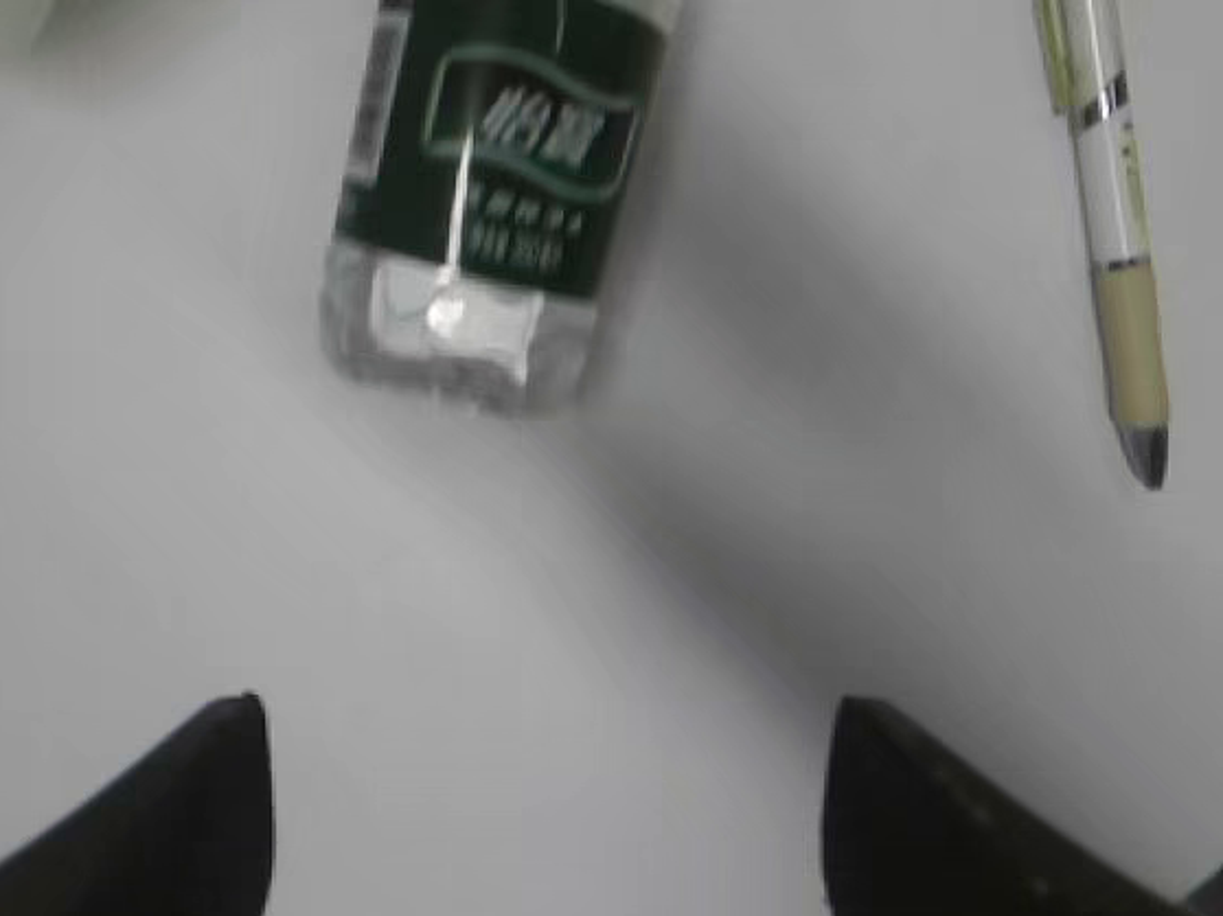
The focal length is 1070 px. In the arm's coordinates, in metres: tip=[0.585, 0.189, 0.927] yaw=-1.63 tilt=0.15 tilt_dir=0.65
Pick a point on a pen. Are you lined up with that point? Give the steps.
Pen: pixel (1083, 44)
Spot straight below the gripper: (595, 473)
Gap right in the picture ≈ 0.102 m
Gap up in the picture ≈ 0.098 m
Picture right, in the arm's axes = (cos(yaw), sin(yaw)) = (cos(-1.63), sin(-1.63)) = (-0.059, -0.998)
Picture up, in the arm's axes = (-sin(yaw), cos(yaw)) = (0.998, -0.059)
Move = gap right × picture right + gap up × picture up = 0.102 × (-0.059, -0.998) + 0.098 × (0.998, -0.059) = (0.092, -0.108) m
Target = tip + move = (0.585, 0.189) + (0.092, -0.108) = (0.677, 0.081) m
Length of the move = √(0.092² + (-0.108)²) = 0.142 m
Lined up (within 0.02 m)? 0.142 ≥ 0.02, so no
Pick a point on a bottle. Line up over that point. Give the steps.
Bottle: pixel (505, 108)
Spot straight below the gripper: (595, 473)
Gap right in the picture ≈ -0.017 m
Gap up in the picture ≈ 0.081 m
Picture right, in the arm's axes = (cos(yaw), sin(yaw)) = (cos(-1.63), sin(-1.63)) = (-0.059, -0.998)
Picture up, in the arm's axes = (-sin(yaw), cos(yaw)) = (0.998, -0.059)
Move = gap right × picture right + gap up × picture up = -0.017 × (-0.059, -0.998) + 0.081 × (0.998, -0.059) = (0.082, 0.012) m
Target = tip + move = (0.585, 0.189) + (0.082, 0.012) = (0.667, 0.201) m
Length of the move = √(0.082² + 0.012²) = 0.083 m
Lined up before moving (within 0.02 m)? 0.083 ≥ 0.02, so no
